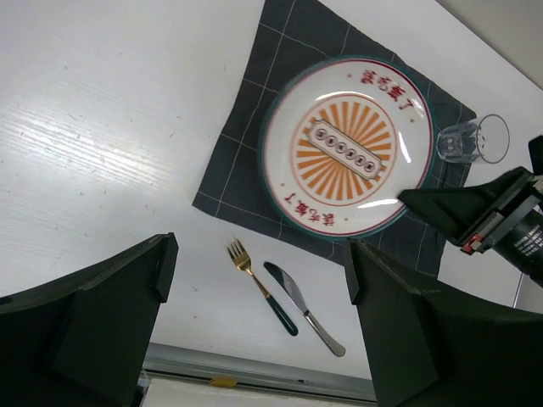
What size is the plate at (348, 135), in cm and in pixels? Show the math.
Physical size: about 19.3 cm
Edges: (346, 58), (346, 236)
Apparent size = 236 - 58 = 178 px
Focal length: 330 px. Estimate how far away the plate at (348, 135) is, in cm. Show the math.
Depth = focal length * physical size / apparent size = 330 * 19.3 / 178 = 35.8 cm
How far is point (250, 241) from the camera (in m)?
0.492
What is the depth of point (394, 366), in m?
0.095
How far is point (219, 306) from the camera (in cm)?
47.9
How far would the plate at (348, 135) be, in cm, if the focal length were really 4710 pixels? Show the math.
Depth = focal length * physical size / apparent size = 4710 * 19.3 / 178 = 510.7 cm
